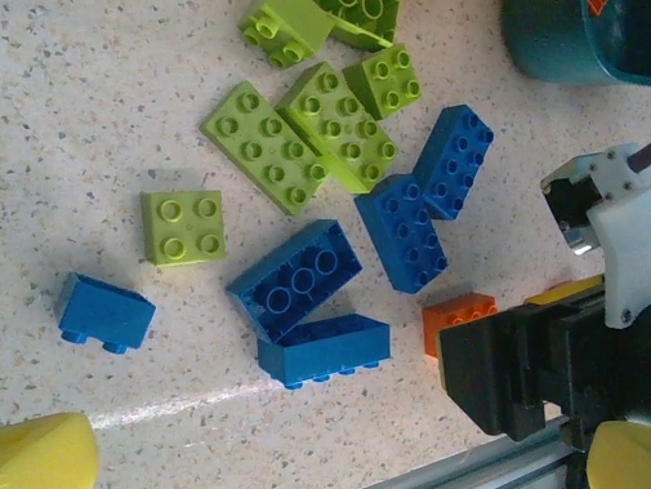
Q1. Suppose the lime brick at (183, 229) stays put and the long blue brick at (321, 350) is blown away from it. Would the long blue brick at (321, 350) drift to the right in the photo?
A1. yes

Q2. To blur out the lime brick at (183, 229) for privacy, which half of the image can stay sharp, left or right?
A2. right

Q3. From the camera's own point of view, is the small blue brick at (450, 163) toward its left or right?
A3. right

Q4. If the gripper slid straight sideways into the small blue brick at (450, 163), which side of the small blue brick at (450, 163), as the camera sees it, would not take the hit, right or left?
A4. right

